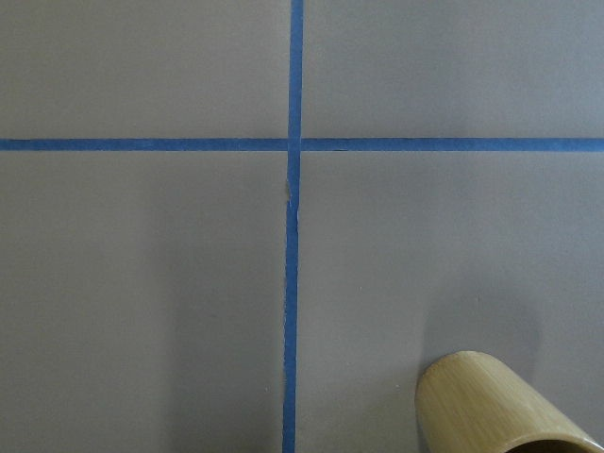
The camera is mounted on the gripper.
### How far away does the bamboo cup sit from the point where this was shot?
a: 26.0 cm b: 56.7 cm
a

